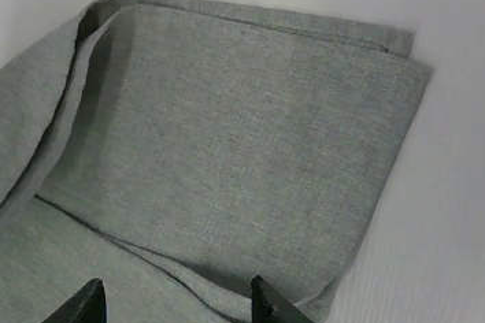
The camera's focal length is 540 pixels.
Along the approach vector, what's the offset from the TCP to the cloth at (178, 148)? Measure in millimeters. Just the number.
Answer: 183
